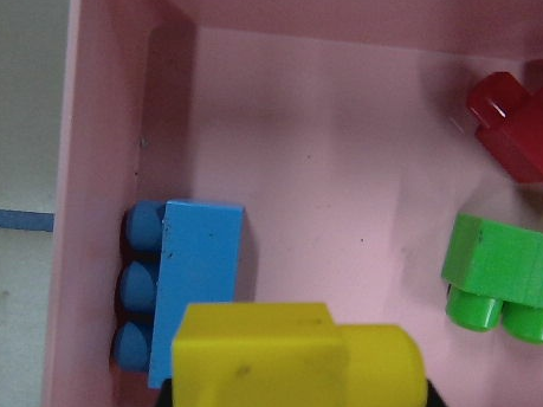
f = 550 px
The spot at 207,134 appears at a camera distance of 11.8 in.
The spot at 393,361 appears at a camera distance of 5.1 in.
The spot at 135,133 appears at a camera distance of 11.2 in.
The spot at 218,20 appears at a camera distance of 11.1 in.
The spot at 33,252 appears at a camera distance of 11.9 in.
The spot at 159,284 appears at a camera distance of 10.6 in.
